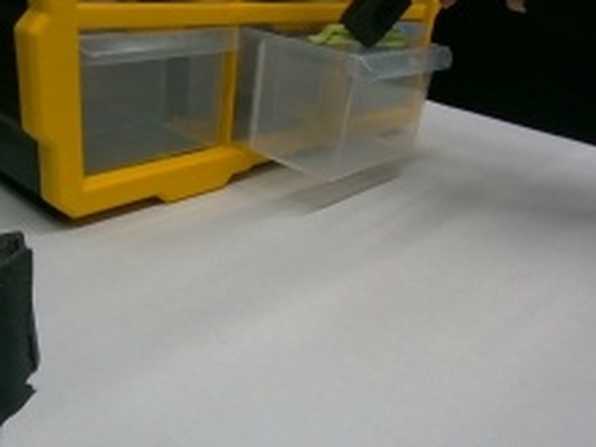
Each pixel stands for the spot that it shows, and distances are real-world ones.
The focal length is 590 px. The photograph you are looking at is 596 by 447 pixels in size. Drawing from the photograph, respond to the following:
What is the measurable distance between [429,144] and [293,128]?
0.761 ft

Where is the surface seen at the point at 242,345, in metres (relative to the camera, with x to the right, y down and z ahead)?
(-0.024, 0.053, 0.255)

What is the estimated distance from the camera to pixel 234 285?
29.9 cm

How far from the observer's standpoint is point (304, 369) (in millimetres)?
246

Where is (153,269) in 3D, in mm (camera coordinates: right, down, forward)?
(-75, 24, 301)

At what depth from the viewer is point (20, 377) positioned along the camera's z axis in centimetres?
8.5

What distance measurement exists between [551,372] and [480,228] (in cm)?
15.1

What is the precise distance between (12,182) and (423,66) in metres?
0.283

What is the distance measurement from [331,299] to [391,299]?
3.2 centimetres

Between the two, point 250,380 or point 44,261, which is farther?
point 44,261

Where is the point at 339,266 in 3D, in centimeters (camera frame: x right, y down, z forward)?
(2.3, 2.4, 33.1)

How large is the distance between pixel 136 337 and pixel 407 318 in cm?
13.1

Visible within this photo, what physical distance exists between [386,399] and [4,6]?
0.885 ft

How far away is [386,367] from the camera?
254mm

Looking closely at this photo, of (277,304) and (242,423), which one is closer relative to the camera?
(242,423)

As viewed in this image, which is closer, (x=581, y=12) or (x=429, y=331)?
(x=429, y=331)

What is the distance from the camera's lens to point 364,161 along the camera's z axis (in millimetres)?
405

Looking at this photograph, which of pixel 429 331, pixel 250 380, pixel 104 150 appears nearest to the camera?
pixel 250 380

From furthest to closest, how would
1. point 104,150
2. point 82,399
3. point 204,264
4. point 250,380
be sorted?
point 104,150 > point 204,264 > point 250,380 > point 82,399

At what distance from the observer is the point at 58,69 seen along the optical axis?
0.286 metres

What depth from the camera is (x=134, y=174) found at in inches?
13.83

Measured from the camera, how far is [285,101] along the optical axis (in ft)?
1.238

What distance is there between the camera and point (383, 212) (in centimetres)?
40.9
